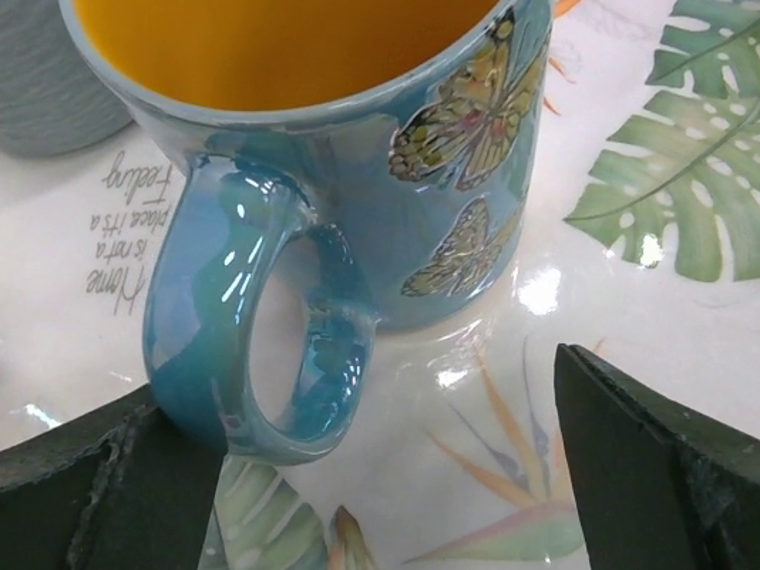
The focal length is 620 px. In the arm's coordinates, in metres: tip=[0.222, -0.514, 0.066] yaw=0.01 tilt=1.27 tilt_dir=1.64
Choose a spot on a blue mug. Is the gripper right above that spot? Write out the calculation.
Blue mug: at (380, 174)
Where the gripper would land: (419, 398)
Offset right in the image ≈ 0.011 m (measured parallel to the ground, though from here the point appears left of the landing spot)
Offset up in the image ≈ 0.017 m
Image right, in the arm's axes = (cos(yaw), sin(yaw)) = (cos(0.01), sin(0.01)) = (1.000, 0.010)
Image up, in the arm's axes = (-sin(yaw), cos(yaw)) = (-0.010, 1.000)
Move = offset right × image right + offset up × image up = 0.011 × (1.000, 0.010) + 0.017 × (-0.010, 1.000) = (0.011, 0.017) m
Goal = tip + move = (0.222, -0.514) + (0.011, 0.017) = (0.233, -0.497) m
Length of the move = √(0.011² + 0.017²) = 0.02025 m
Lined up (within 0.02 m)? 0.02025 ≥ 0.02, so no
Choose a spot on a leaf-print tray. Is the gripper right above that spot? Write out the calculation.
Leaf-print tray: at (695, 267)
Where the gripper would land: (419, 398)
Offset right in the image ≈ 0.085 m
Offset up in the image ≈ 0.037 m
Image right, in the arm's axes = (cos(yaw), sin(yaw)) = (cos(0.01), sin(0.01)) = (1.000, 0.010)
Image up, in the arm's axes = (-sin(yaw), cos(yaw)) = (-0.010, 1.000)
Move = offset right × image right + offset up × image up = 0.085 × (1.000, 0.010) + 0.037 × (-0.010, 1.000) = (0.085, 0.038) m
Goal = tip + move = (0.222, -0.514) + (0.085, 0.038) = (0.307, -0.476) m
Length of the move = √(0.085² + 0.038²) = 0.093 m
Lined up (within 0.02 m)? 0.093 ≥ 0.02, so no
